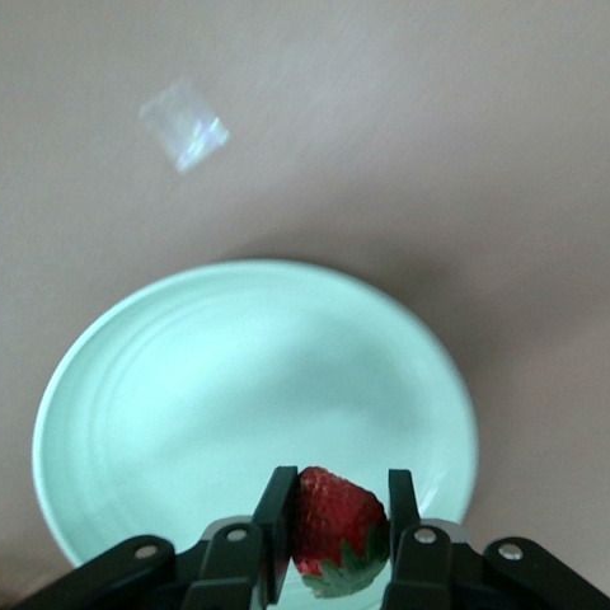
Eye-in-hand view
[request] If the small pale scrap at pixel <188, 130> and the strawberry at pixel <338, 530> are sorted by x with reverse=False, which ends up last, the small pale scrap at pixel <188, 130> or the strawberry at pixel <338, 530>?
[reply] the strawberry
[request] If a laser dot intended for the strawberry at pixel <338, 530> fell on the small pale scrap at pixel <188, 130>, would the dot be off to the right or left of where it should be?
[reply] left
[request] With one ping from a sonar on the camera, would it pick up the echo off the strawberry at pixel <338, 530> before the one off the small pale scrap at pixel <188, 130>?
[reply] yes
